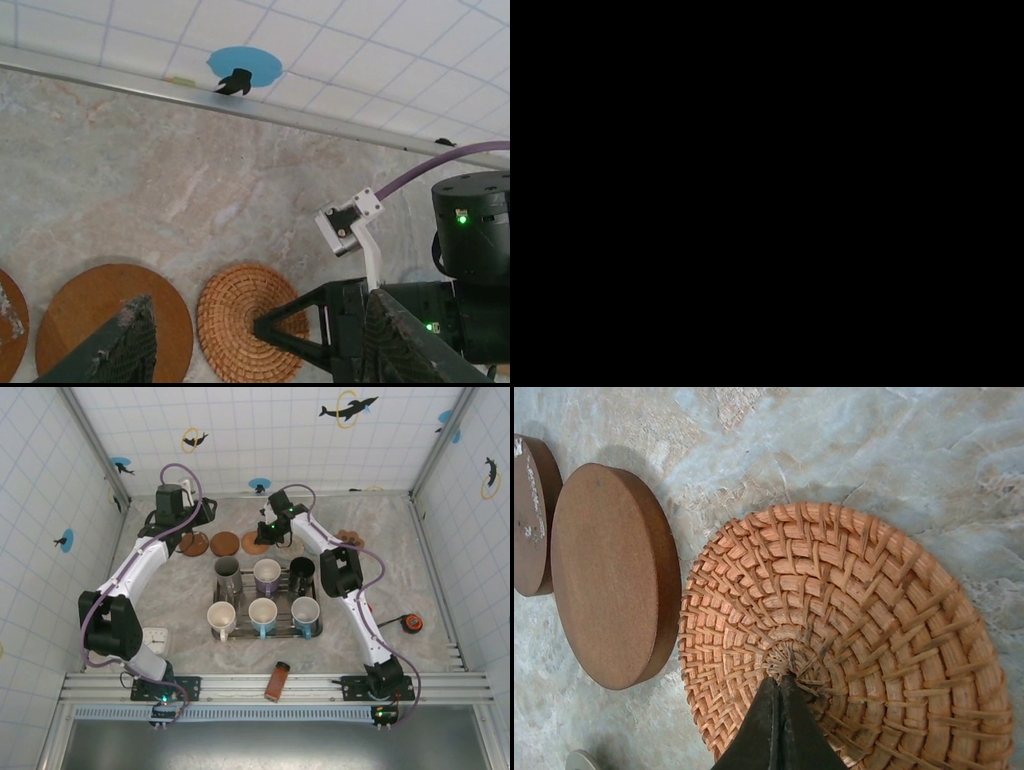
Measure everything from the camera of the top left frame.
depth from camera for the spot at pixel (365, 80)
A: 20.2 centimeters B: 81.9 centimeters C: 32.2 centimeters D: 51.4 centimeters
D: 51.4 centimeters
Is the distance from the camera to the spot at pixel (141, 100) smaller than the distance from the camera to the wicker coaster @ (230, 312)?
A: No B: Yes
A: No
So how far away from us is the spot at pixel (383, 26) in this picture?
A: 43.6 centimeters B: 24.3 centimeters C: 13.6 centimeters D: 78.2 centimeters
A: 43.6 centimeters
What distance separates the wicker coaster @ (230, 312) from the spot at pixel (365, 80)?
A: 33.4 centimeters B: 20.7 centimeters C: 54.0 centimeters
A: 33.4 centimeters
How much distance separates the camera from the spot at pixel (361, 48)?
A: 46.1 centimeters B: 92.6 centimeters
A: 46.1 centimeters
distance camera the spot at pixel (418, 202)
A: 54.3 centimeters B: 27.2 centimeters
A: 54.3 centimeters
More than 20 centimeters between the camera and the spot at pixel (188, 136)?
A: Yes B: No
A: Yes
